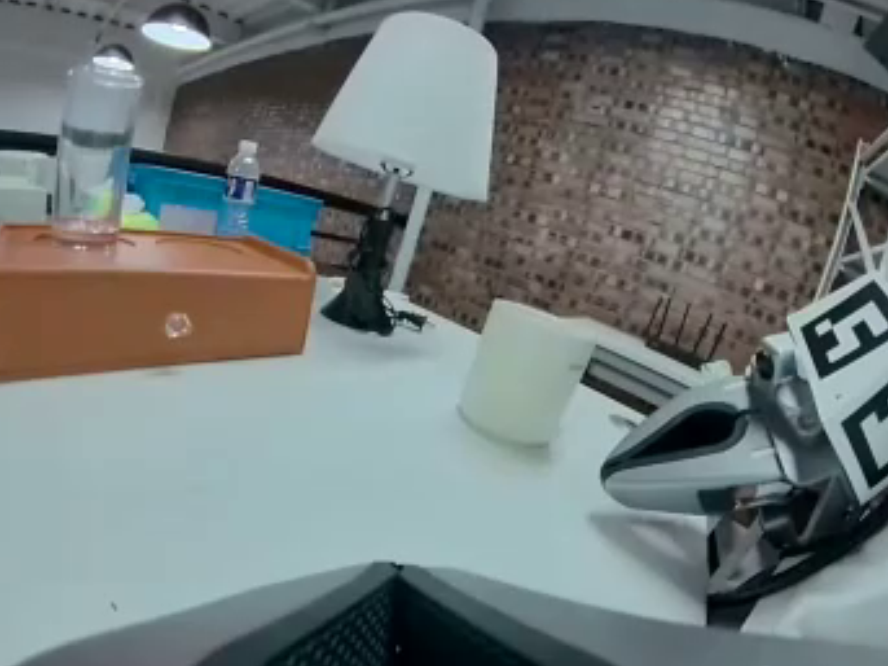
To grasp the cup near 529,369, the gripper must open about 8 cm.
Between the box near 148,299 and the cup near 529,369, the object deeper in the scene is the cup.
The 3D distance between the box near 148,299 and the cup near 529,369 comes to 27 cm.
